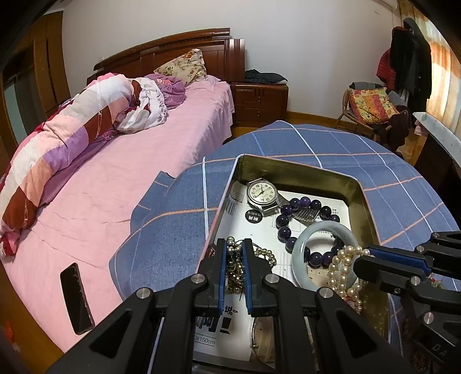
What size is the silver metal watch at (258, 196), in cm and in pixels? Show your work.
True span ≈ 3.6 cm
Opposite edges: (248, 201), (277, 189)
Span in the image = √((277 − 248)² + (201 − 189)²) = 31 px
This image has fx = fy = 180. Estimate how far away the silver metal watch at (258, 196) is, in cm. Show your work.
Depth = focal length × true span ÷ span in the image = 180 × 3.6 ÷ 31 = 20.9 cm
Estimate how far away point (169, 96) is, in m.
0.89
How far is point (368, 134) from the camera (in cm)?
104.1
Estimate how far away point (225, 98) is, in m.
1.16
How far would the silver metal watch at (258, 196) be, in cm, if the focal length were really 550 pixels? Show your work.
Depth = focal length × true span ÷ span in the image = 550 × 3.6 ÷ 31 = 63.9 cm
